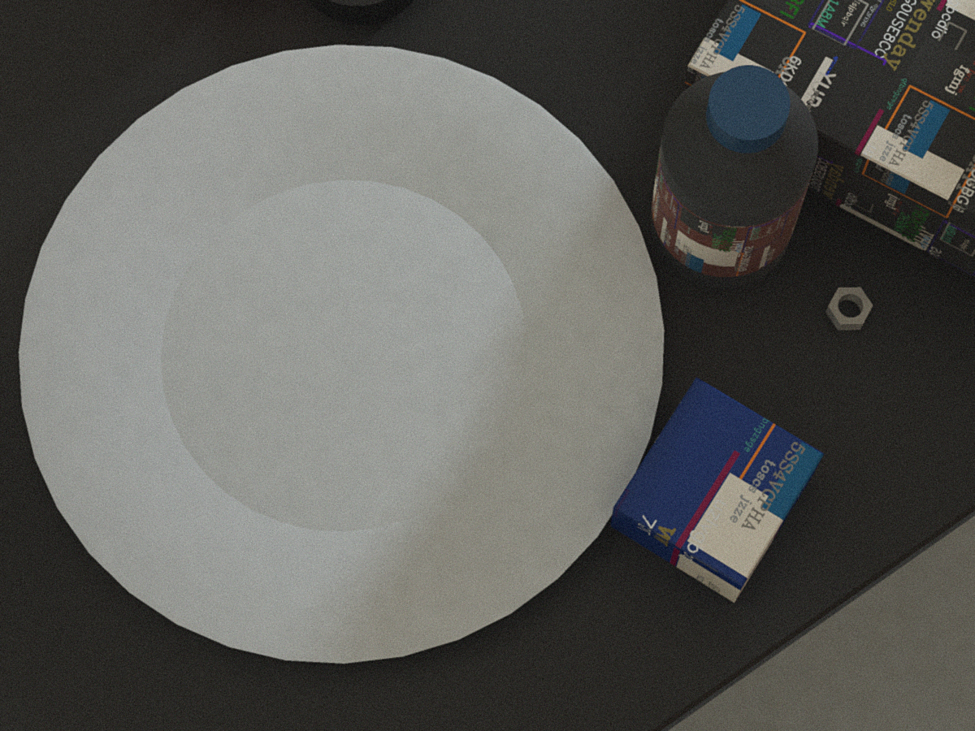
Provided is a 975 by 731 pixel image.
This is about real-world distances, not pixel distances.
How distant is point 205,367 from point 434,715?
0.569 feet

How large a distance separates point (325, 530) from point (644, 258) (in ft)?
0.567

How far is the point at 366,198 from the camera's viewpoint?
3.030 ft

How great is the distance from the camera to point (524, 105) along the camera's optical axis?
36.15 inches

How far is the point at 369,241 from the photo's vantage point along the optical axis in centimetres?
91.8

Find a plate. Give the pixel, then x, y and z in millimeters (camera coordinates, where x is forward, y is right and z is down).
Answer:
(341, 353), at (904, -61, -5)

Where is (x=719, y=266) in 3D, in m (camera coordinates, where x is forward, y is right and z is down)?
(0.887, 0.095, -0.040)

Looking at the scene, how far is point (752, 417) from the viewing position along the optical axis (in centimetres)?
85.9

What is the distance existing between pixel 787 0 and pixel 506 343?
0.182m

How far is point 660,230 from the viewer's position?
896 millimetres

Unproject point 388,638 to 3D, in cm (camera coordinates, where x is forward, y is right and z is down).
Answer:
(85.7, -3.9, 10.8)

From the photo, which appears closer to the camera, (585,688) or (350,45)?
(585,688)

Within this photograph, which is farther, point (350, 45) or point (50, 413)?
point (350, 45)

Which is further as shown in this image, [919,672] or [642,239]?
[919,672]

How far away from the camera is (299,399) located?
0.899 metres

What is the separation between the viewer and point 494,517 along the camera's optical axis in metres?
0.877

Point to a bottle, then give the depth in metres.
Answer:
(732, 176), 0.818 metres

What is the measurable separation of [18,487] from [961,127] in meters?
0.411

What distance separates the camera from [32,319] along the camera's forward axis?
0.896m
